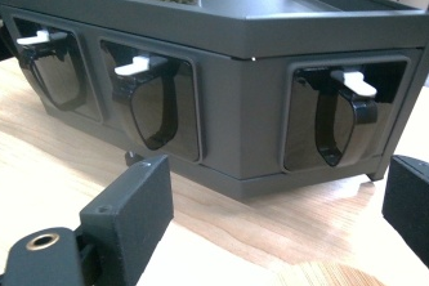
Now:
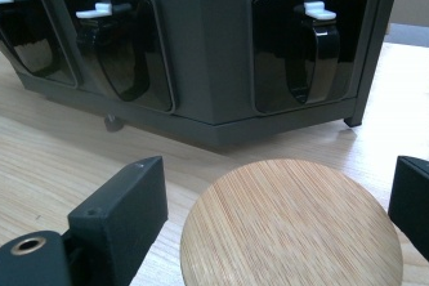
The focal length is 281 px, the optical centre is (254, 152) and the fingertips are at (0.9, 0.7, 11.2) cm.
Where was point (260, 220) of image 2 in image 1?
out of view
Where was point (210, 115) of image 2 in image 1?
[237, 170]
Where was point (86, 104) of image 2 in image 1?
[109, 137]
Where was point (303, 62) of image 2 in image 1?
[332, 121]
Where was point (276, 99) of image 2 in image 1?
[304, 158]
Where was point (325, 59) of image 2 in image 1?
[361, 130]
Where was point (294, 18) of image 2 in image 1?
[330, 83]
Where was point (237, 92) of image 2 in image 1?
[267, 150]
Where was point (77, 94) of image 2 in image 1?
[102, 129]
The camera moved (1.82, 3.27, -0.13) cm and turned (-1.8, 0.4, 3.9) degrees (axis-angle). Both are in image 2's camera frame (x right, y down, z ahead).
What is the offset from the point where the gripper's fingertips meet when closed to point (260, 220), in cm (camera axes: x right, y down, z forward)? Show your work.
Same point in image 1: out of view, so can't triangulate
Depth ≈ 8.7 cm
Right of the camera = (x − centre x) × depth ÷ focal length = (260 − 254) × 8.7 ÷ 281 = 0.2 cm
Down from the camera = (y − centre y) × depth ÷ focal length = (220 − 152) × 8.7 ÷ 281 = 2.1 cm
From the fingertips = (right, down, depth) − fingertips = (0.2, 2.1, 8.7) − (0.9, 0.7, 11.2) = (-0.7, 1.4, -2.5) cm
Between the fingers? maybe
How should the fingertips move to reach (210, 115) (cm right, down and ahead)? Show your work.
Same point in image 1: (237, 170)
Lens distortion: small
Corrected for the turn = (237, 170) rotated by (1.8, -0.4, -3.9) degrees = (236, 162)
Parallax in y = 162 − 115 = 47 px
Pixels from centre = 162 − 152 = 10 px
Depth = (focal length × move down − pixels from centre × move ahead) ÷ parallax = (281 × 3.27 − 10 × (-0.13)) ÷ 47 = (918.87 − (-1.3)) ÷ 47 = 920.17 ÷ 47 = 19.6 cm
Right of the camera = (x − centre x) × depth ÷ focal length = (210 − 254) × 19.6 ÷ 281 = -3.1 cm
Down from the camera = (y − centre y) × depth ÷ focal length = (115 − 152) × 19.6 ÷ 281 = -2.6 cm
From the fingertips = (right, down, depth) − fingertips = (-3.1, -2.6, 19.6) − (0.9, 0.7, 11.2) = (-4.0, -3.3, 8.4) cm
Between the fingers? no
